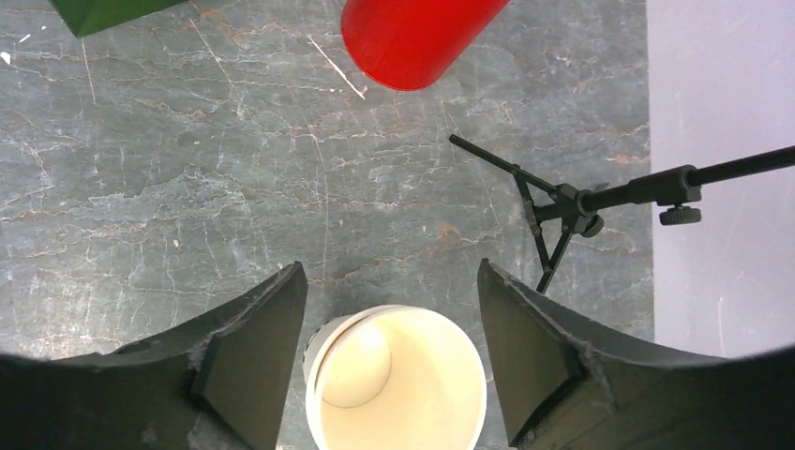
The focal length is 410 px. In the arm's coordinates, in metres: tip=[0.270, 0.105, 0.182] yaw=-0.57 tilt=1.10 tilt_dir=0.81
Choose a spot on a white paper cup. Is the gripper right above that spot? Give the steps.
White paper cup: pixel (393, 366)
Where the gripper would land: (315, 286)
Offset right in the image ≈ 0.055 m
Offset up in the image ≈ -0.058 m
Image right, in the arm's axes = (cos(yaw), sin(yaw)) = (cos(-0.57), sin(-0.57)) = (0.842, -0.540)
Image up, in the arm's axes = (-sin(yaw), cos(yaw)) = (0.540, 0.842)
Move = offset right * image right + offset up * image up = 0.055 * (0.842, -0.540) + (-0.058) * (0.540, 0.842) = (0.015, -0.079) m
New position = tip + move = (0.270, 0.105) + (0.015, -0.079) = (0.285, 0.026) m
Distance to move = sqrt(0.015^2 + (-0.079)^2) = 0.080 m
Lined up (within 0.02 m)? 0.080 >= 0.02, so no
